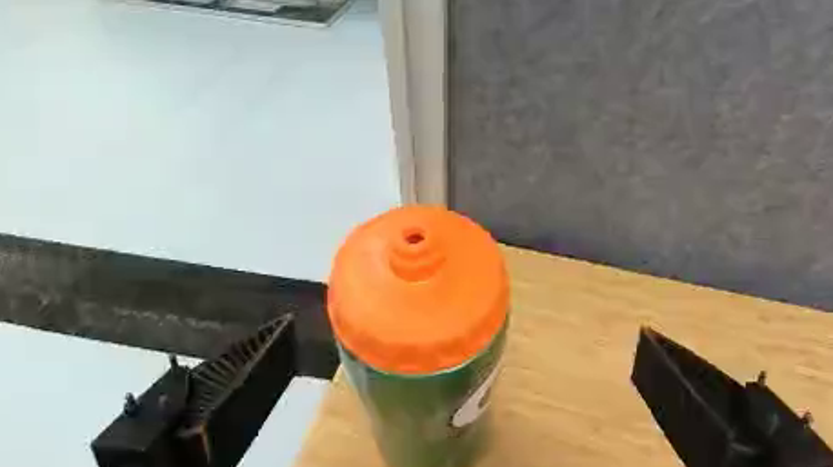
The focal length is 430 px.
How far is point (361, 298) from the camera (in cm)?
15.6
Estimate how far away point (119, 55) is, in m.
2.08
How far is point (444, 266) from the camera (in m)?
0.16
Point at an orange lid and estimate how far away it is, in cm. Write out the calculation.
Position in the image: (417, 298)
Edges: (328, 289), (508, 289)
Apparent size = 508 - 328 = 180 px
Actual size ≈ 6.7 cm
Depth = focal length · actual size / apparent size = 430 · 6.7 / 180 = 16.0 cm
